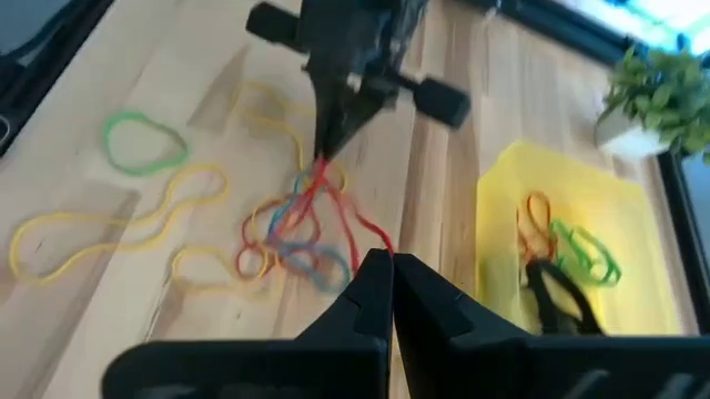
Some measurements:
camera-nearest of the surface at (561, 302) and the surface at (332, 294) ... The surface at (332, 294).
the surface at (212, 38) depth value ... 36cm.
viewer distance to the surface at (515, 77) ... 50cm.
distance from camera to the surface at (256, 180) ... 32cm.
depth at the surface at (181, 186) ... 29cm.
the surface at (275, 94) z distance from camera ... 36cm.
